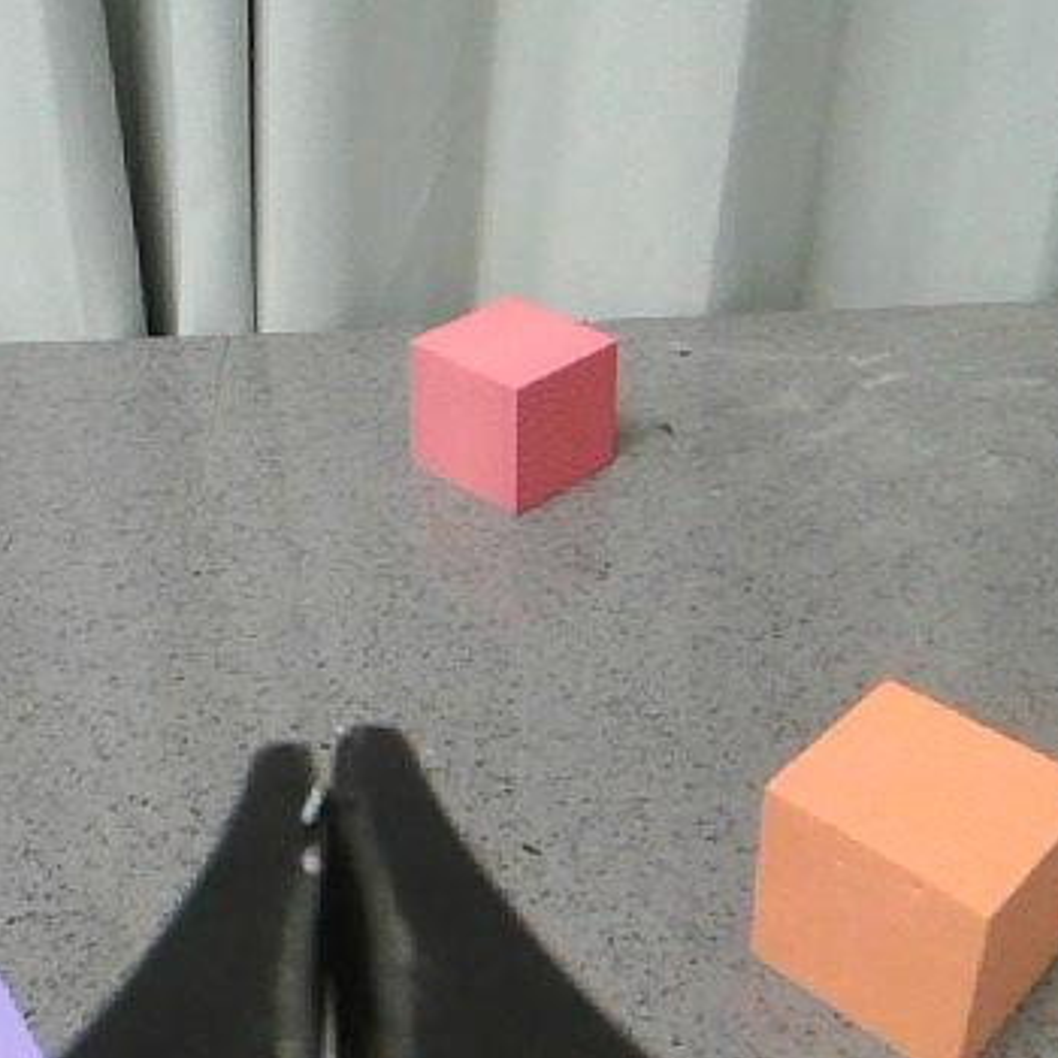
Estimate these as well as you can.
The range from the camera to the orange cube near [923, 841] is 364 millimetres.
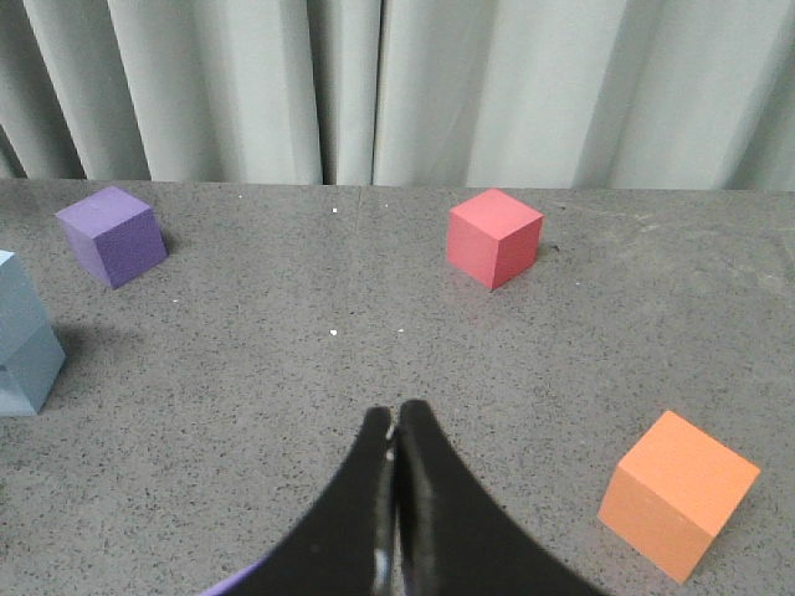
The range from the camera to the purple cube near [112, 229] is 537 millimetres.
